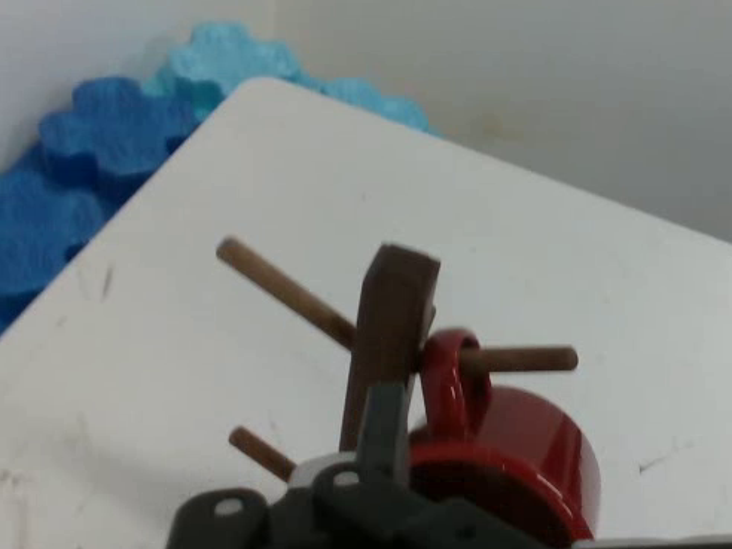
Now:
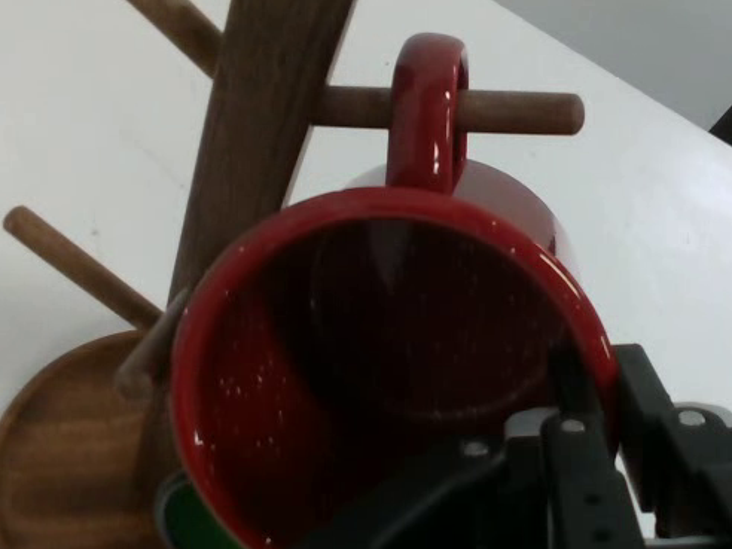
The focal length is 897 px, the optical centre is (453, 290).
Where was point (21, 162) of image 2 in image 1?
[205, 386]
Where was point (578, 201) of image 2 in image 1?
[646, 338]
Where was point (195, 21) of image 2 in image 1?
[338, 323]
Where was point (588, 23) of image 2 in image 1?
[646, 161]
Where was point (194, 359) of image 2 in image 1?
hidden
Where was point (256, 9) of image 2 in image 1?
[372, 321]
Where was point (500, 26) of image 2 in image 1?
[558, 199]
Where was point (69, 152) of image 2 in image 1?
[238, 371]
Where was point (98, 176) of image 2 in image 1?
[261, 386]
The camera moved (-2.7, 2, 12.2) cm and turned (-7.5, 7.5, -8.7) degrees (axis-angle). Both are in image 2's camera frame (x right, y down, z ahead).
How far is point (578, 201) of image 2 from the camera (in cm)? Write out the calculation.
In image 1: (646, 338)
Lens distortion: small
Corrected for the turn = (646, 338) rotated by (7.5, -7.5, 8.7) degrees = (526, 240)
Shift in x = 526 - 578 = -52 px
Pixels from centre = 526 - 453 = 73 px
Depth = (focal length * move right - pixels from centre * move ahead) / shift = (897 * (-2.7) - 73 * 12.2) / (-52) = (-2421.9 - 890.6) / (-52) = -3312.5 / (-52) = 63.7 cm
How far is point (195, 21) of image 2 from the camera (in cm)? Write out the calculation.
In image 1: (338, 323)
Lens distortion: small
Corrected for the turn = (338, 323) rotated by (7.5, -7.5, 8.7) degrees = (221, 177)
Shift in y = 177 - 21 = 156 px
Pixels from centre = 177 - 290 = -113 px
Depth = (focal length * move down - pixels from centre * move ahead) / shift = (897 * 2 - (-113) * 12.2) / 156 = (1794 - (-1378.6)) / 156 = 3172.6 / 156 = 20.3 cm
